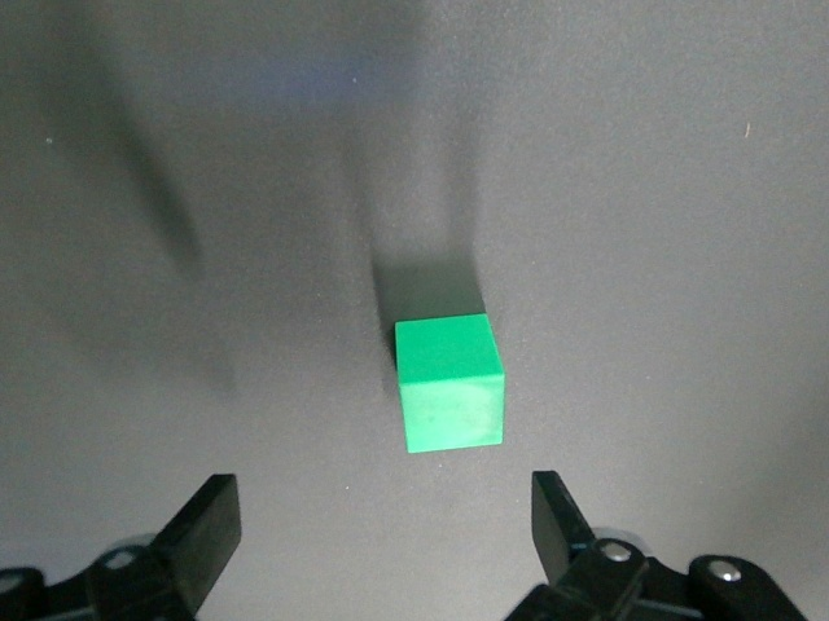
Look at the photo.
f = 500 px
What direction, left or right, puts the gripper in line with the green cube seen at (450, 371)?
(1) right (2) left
1
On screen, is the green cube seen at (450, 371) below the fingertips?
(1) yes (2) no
2
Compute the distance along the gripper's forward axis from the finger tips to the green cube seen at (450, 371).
0.8 centimetres
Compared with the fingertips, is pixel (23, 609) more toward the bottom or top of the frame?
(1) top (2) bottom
2
